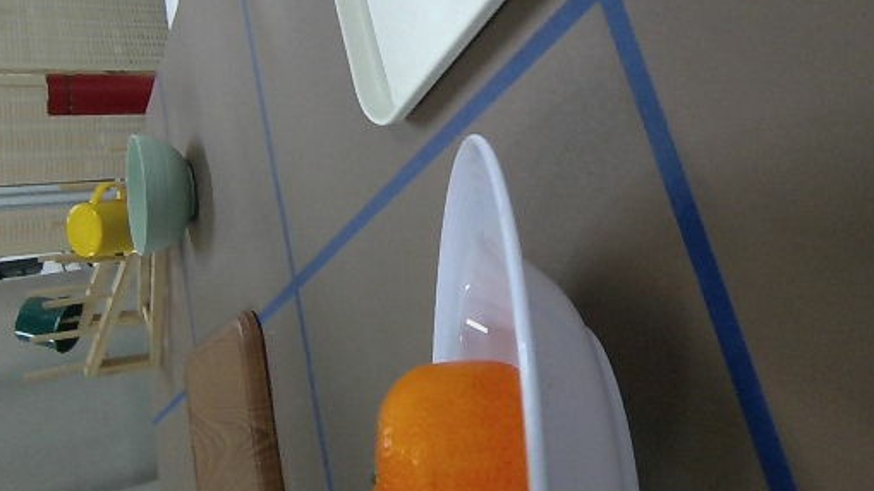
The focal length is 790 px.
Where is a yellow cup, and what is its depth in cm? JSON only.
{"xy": [98, 230], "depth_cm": 96.1}
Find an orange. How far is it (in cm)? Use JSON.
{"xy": [449, 436], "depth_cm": 18.8}
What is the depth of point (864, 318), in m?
0.200
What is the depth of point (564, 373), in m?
0.172
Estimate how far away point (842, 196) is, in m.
0.204
